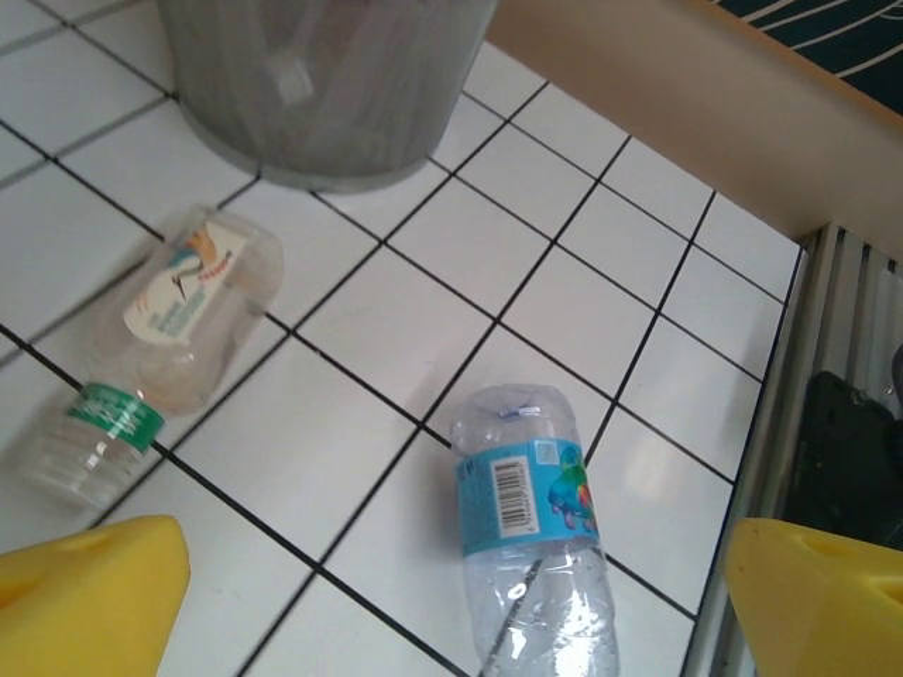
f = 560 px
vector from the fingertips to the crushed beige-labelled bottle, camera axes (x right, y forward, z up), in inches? (-5.4, 6.7, 1.3)
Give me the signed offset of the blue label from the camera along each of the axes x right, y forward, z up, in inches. (1.4, 10.5, -2.8)
